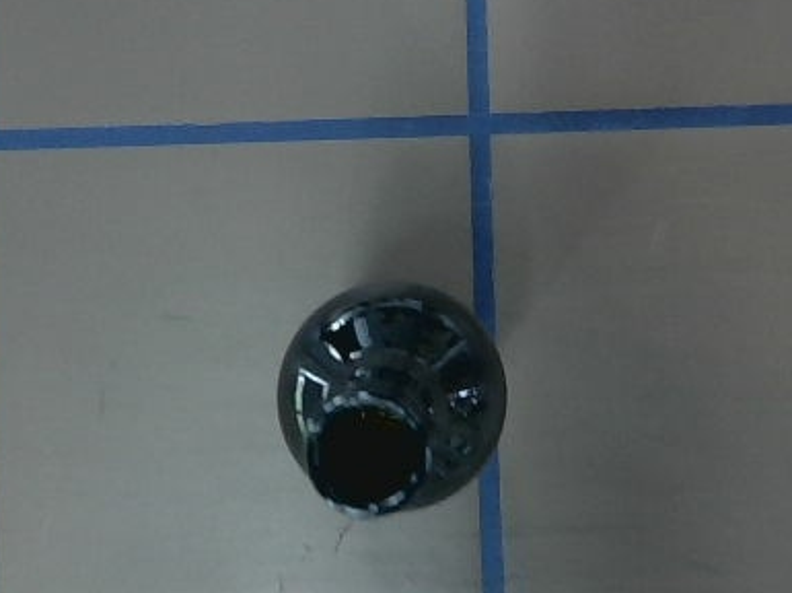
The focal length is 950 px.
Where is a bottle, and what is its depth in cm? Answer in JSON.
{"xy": [375, 351], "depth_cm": 28.3}
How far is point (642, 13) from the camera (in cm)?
44.3
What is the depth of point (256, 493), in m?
0.448
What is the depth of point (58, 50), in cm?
44.8
